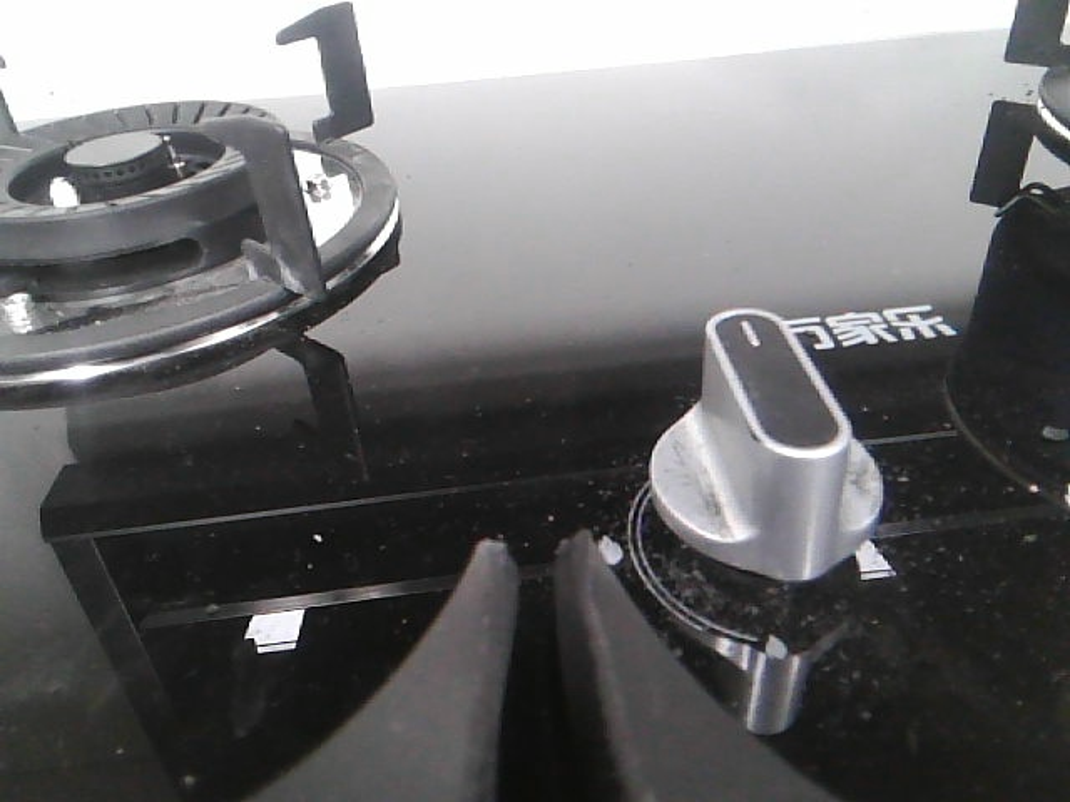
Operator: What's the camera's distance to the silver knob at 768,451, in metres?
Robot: 0.13 m
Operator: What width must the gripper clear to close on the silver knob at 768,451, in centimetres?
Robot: 4 cm
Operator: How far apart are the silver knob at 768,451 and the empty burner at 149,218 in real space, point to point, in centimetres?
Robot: 21 cm
